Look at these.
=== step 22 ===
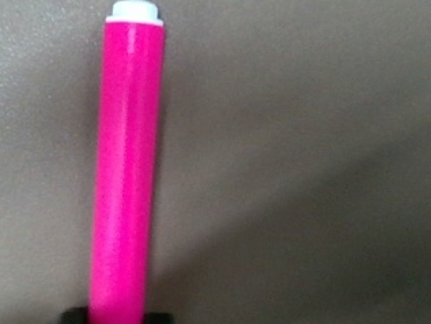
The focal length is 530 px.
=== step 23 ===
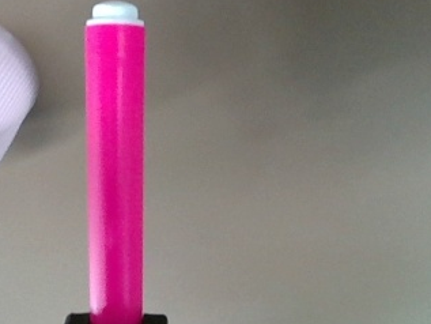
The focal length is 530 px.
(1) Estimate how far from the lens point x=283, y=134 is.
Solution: ~31.2 centimeters.
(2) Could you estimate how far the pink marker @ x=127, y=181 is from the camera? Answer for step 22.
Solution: ~13.4 centimeters.
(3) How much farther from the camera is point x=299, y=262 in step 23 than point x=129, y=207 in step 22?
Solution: 26.3 centimeters.
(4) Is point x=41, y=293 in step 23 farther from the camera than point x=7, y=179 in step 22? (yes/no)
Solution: Yes.
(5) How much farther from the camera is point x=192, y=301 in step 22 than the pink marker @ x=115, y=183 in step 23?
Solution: 2.4 centimeters.
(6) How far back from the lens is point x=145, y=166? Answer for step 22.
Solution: ~13.5 centimeters.
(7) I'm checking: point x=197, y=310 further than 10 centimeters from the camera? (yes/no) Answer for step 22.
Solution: Yes.
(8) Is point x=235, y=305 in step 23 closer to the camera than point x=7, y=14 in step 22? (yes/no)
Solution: No.
